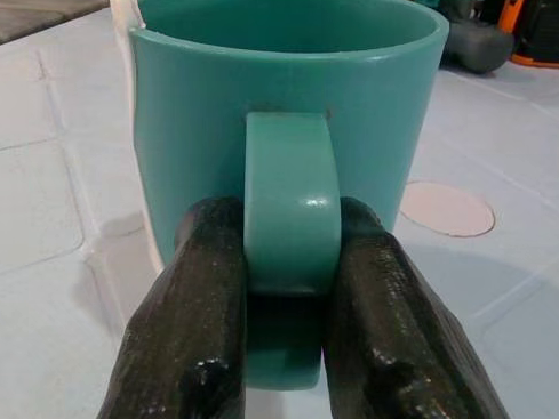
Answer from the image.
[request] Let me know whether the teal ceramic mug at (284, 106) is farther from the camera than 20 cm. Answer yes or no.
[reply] No.
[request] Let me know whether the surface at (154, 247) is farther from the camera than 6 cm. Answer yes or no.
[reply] Yes.
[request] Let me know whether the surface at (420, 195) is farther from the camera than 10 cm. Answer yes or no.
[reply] Yes.
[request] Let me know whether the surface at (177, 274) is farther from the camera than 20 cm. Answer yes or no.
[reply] No.
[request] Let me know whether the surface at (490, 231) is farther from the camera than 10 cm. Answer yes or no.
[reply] Yes.
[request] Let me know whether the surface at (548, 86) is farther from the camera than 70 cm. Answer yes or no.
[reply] No.
